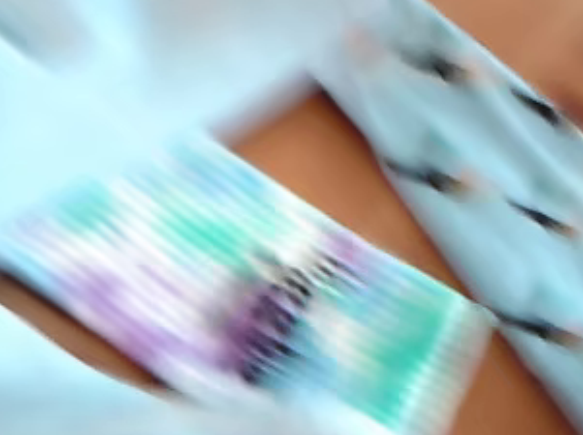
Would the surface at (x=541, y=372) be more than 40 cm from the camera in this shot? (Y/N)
N

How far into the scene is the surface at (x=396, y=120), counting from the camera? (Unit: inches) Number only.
11.8

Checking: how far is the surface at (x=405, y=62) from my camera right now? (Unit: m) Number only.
0.309

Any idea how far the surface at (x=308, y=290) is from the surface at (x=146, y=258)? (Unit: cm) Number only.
4.9

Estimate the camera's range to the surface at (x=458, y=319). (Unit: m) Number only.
0.266

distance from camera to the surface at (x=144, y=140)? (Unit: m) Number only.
0.275

